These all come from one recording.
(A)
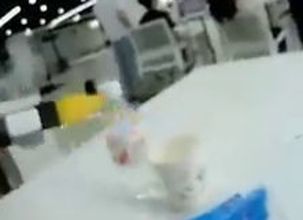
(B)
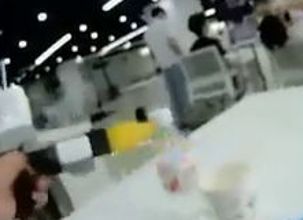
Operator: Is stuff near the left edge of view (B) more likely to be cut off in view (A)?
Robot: yes
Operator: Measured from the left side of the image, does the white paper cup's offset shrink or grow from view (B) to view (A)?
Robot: shrink
